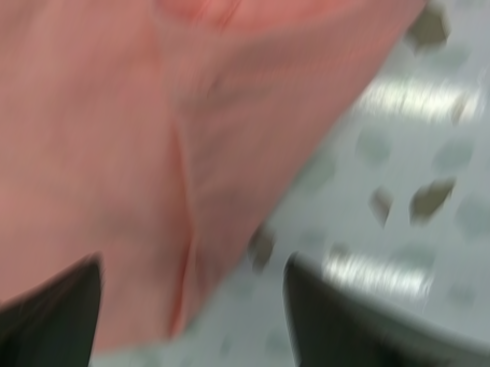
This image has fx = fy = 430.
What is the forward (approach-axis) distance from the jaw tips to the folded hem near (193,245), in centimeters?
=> ~2.7 cm.
